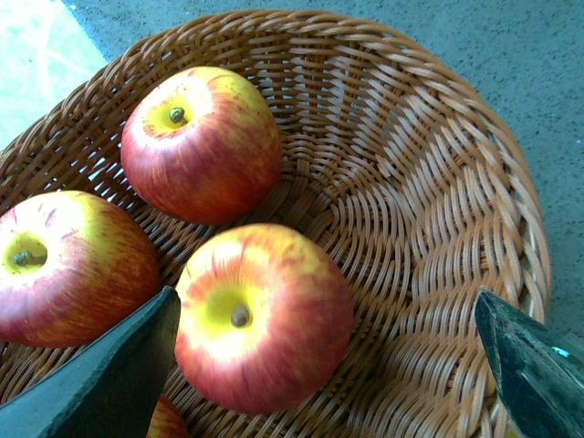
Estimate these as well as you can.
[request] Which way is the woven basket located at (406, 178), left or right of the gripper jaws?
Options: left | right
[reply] right
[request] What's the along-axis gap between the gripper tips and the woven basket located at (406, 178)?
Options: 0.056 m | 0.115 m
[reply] 0.115 m
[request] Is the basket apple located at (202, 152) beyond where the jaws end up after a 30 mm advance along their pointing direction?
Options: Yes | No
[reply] Yes
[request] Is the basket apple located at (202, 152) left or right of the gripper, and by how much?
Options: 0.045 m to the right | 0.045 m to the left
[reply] 0.045 m to the left
